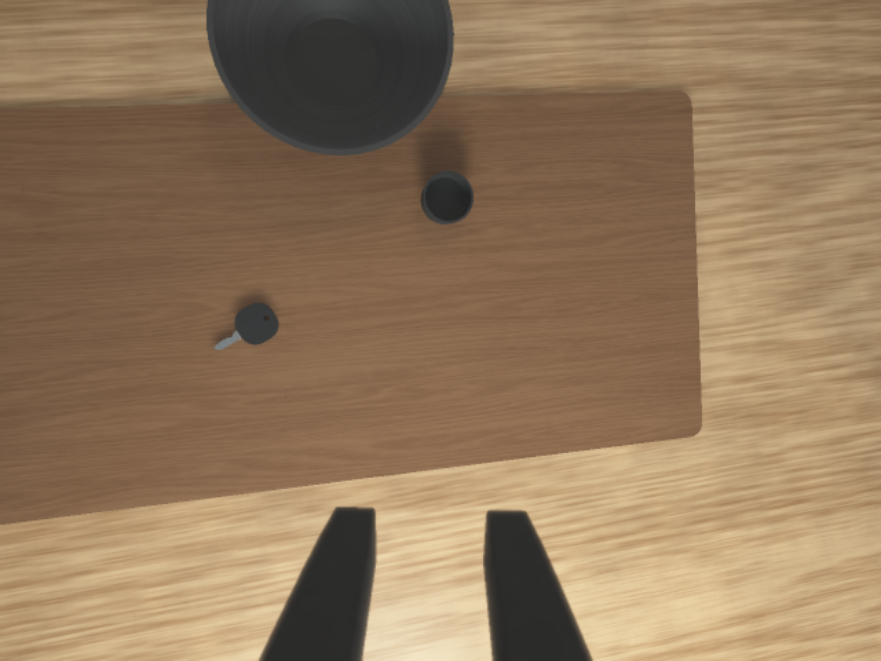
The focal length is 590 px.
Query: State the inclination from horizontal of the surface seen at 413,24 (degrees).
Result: 49 degrees
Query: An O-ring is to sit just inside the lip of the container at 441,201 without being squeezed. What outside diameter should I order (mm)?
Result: 32 mm
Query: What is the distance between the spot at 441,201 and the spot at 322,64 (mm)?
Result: 121 mm
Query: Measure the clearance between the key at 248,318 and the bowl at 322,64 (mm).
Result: 110 mm
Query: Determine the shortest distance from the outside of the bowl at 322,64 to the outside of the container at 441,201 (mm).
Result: 40 mm
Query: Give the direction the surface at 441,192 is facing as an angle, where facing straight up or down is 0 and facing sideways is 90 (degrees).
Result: 0 degrees
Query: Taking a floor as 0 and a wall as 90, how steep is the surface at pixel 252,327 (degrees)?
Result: 0 degrees
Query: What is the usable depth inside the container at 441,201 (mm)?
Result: 14 mm
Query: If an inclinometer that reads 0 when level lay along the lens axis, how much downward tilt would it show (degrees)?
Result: 79 degrees
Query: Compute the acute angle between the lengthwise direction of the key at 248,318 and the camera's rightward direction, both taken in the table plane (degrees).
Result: 31 degrees
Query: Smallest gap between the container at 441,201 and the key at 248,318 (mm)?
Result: 127 mm
